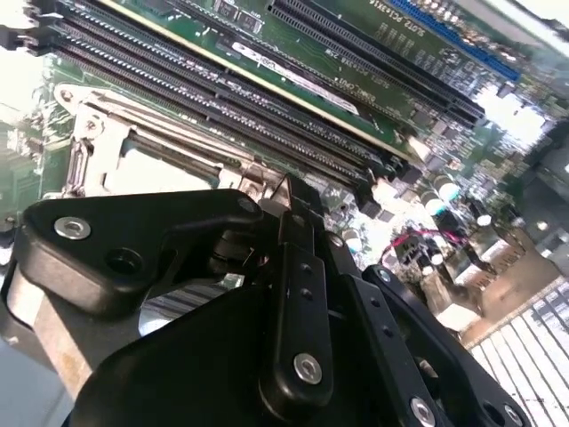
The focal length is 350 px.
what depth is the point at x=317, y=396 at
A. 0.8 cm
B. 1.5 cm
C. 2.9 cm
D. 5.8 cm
D.
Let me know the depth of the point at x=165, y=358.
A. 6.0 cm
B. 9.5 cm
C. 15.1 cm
A.
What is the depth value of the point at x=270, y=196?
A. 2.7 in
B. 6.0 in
B.
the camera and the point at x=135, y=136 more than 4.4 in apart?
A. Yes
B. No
A.
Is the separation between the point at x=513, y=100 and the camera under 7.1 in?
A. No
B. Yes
B.
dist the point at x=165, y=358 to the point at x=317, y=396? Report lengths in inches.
1.0 in
